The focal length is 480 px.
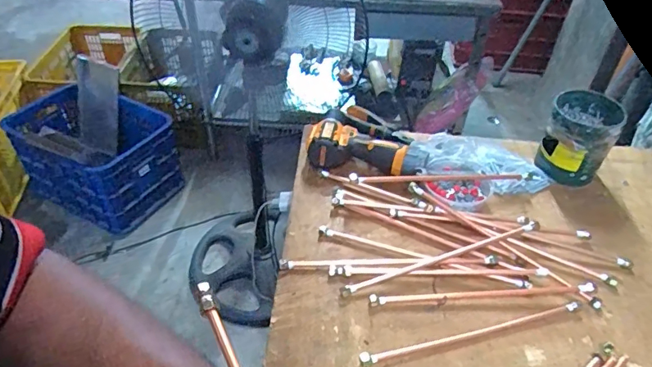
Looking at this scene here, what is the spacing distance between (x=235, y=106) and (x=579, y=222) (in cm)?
148.6

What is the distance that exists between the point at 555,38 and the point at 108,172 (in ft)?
6.789

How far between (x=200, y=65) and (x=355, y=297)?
6.241ft

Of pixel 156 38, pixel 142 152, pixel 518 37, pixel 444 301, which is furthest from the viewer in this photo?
pixel 518 37

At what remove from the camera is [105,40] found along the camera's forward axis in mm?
2212

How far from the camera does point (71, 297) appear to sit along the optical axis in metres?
0.313

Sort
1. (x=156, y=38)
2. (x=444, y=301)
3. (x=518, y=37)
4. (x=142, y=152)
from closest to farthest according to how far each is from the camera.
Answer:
(x=444, y=301) → (x=142, y=152) → (x=156, y=38) → (x=518, y=37)

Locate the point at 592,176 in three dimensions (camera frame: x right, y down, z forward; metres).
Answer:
(0.453, -0.012, 0.801)

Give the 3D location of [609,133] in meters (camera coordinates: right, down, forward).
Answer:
(0.444, -0.077, 0.736)

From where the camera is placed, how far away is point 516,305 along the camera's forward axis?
2.088ft

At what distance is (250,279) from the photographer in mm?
1593

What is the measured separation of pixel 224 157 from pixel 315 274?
1.394m

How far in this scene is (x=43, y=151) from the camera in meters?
1.614

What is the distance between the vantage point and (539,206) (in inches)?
30.55

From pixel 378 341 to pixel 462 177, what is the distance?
1.071 ft

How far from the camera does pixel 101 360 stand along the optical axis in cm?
28.9

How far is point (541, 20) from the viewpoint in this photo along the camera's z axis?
2253mm

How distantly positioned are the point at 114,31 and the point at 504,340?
2.171 m

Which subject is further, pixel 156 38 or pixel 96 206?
pixel 156 38

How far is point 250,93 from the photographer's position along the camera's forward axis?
197.5 centimetres

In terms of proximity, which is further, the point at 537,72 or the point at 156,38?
the point at 537,72

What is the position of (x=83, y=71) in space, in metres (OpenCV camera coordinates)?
(-0.874, -0.403, 1.745)

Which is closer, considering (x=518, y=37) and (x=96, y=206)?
(x=96, y=206)
